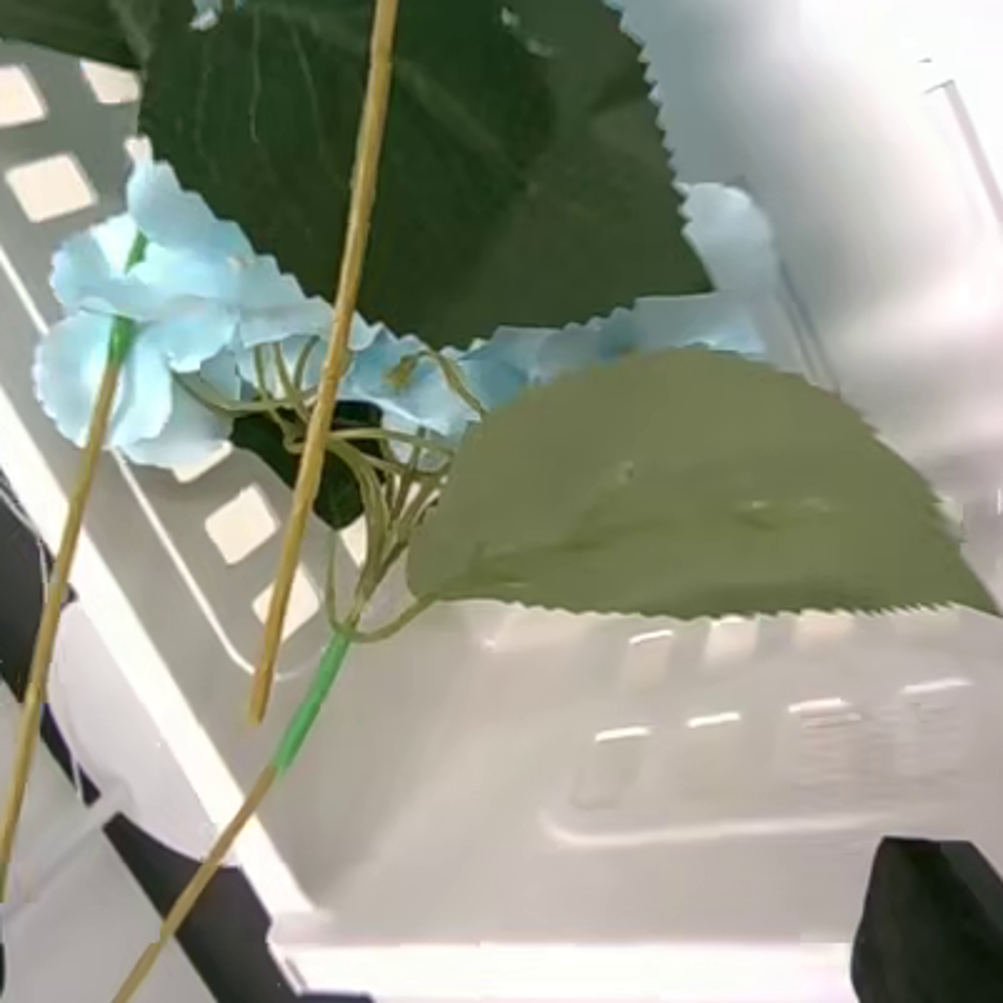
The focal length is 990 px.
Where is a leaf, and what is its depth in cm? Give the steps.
Pixel: (676, 478)
Endpoints: (447, 486), (922, 478)
Apparent size = sqrt((922 - 447)^2 + (486 - 478)^2) = 475 px
True size: about 8.7 cm
Distance from the camera = focal length * true size / apparent size = 990 * 8.7 / 475 = 18.1 cm
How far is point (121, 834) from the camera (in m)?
1.747
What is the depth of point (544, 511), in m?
0.199
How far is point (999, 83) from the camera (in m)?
0.206
